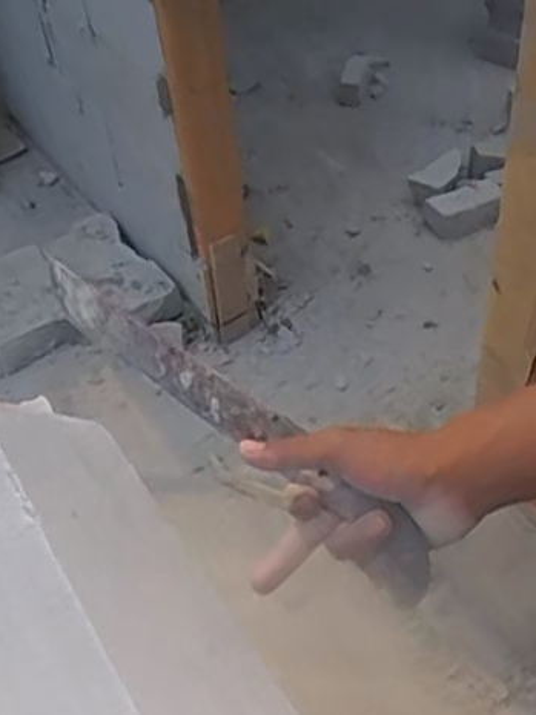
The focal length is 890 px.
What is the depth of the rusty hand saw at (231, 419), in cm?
60.8
